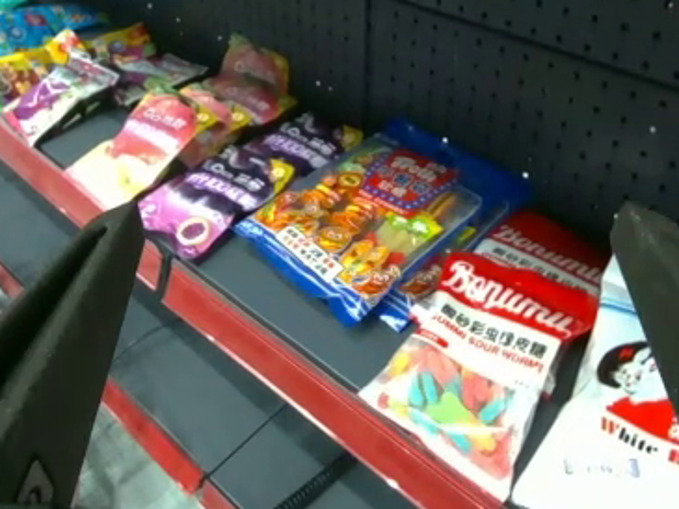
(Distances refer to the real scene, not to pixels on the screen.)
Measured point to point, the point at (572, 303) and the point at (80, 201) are 51.5cm apart.
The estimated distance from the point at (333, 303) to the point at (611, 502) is 24.5cm.
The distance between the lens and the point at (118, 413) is 96.3cm.
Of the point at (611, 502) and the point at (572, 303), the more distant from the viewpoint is the point at (572, 303).
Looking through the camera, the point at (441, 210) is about 58.2cm away.
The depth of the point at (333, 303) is 51.8cm.
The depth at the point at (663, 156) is 52.1cm.
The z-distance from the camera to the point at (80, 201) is 67.6cm.
